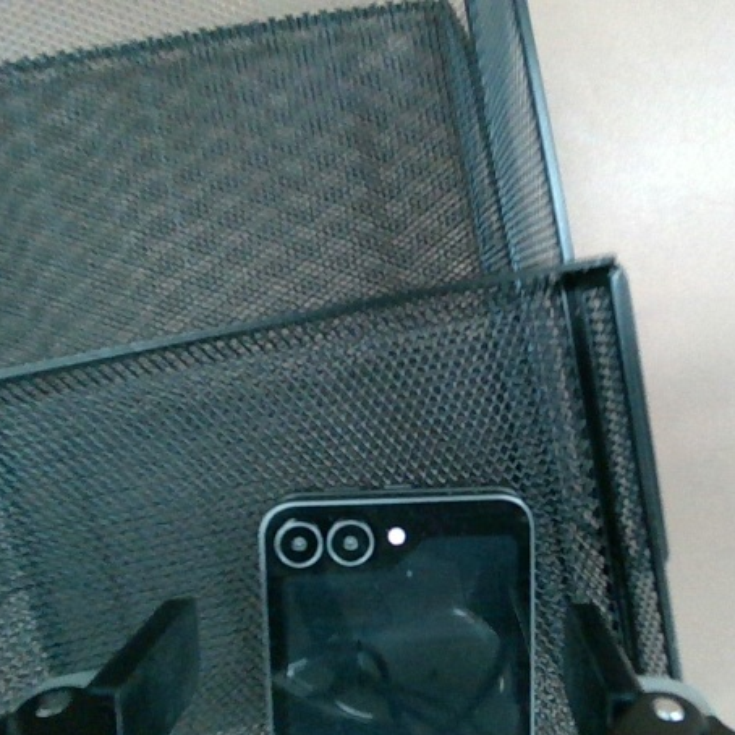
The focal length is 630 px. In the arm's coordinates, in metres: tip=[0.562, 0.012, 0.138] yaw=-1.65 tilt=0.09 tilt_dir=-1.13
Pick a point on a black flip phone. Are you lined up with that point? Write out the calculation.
Black flip phone: pixel (397, 640)
Going straight down, the gripper lands at: (386, 614)
Offset right in the image: about 0.003 m
Offset up in the image: about -0.007 m
Image right, in the arm's axes = (cos(yaw), sin(yaw)) = (cos(-1.65), sin(-1.65)) = (-0.079, -0.997)
Image up, in the arm's axes = (-sin(yaw), cos(yaw)) = (0.997, -0.079)
Move = offset right * image right + offset up * image up = 0.003 * (-0.079, -0.997) + (-0.007) * (0.997, -0.079) = (-0.007, -0.002) m
Target = tip + move = (0.562, 0.012) + (-0.007, -0.002) = (0.555, 0.010) m
Length of the move = sqrt((-0.007)^2 + (-0.002)^2) = 0.007 m
Lined up (within 0.02 m)? 0.007 < 0.02, so yes
